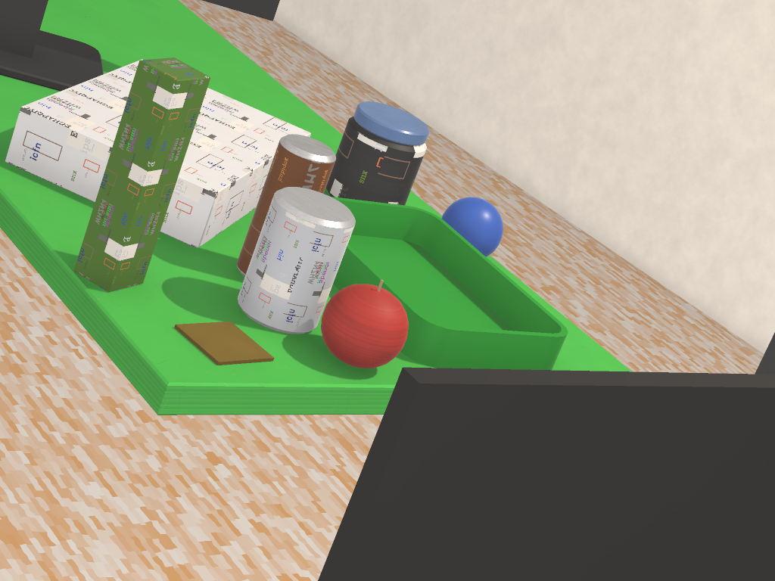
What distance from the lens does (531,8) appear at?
5130mm

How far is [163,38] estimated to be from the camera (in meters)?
2.226

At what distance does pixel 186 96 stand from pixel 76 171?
251mm

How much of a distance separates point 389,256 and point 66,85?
0.408 m

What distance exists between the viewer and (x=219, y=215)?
1.667 metres

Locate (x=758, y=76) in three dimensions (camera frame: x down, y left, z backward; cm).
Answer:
(-55.3, -95.7, -458.8)

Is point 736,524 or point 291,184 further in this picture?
point 291,184

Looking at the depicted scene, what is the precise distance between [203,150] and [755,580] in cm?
65.6

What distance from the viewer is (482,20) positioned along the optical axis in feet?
17.276

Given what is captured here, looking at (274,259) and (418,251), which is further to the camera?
(418,251)

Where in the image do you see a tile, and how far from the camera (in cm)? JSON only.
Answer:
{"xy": [224, 343], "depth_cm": 146.8}

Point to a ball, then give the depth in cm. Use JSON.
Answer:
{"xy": [476, 223], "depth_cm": 182.8}

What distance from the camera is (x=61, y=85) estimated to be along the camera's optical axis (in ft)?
6.240

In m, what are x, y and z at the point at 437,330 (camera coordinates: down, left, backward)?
(0.035, -0.044, -1.568)

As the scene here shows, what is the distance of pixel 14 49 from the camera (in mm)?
1931

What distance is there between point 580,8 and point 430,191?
2.279ft

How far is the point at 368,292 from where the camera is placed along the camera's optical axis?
1502 millimetres

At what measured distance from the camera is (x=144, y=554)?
106.92 inches

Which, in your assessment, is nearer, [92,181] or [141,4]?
[92,181]
